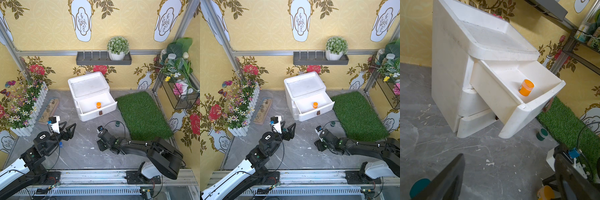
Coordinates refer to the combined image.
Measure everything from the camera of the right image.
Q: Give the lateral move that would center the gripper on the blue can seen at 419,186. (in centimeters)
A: left 15.8 centimeters
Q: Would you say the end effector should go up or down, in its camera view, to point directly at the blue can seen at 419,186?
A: down
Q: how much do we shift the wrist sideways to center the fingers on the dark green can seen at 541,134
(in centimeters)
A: right 13.2 centimeters
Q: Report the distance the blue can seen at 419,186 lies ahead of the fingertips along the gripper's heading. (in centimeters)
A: 4.8 centimeters
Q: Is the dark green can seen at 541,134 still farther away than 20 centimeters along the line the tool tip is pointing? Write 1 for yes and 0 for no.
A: 1
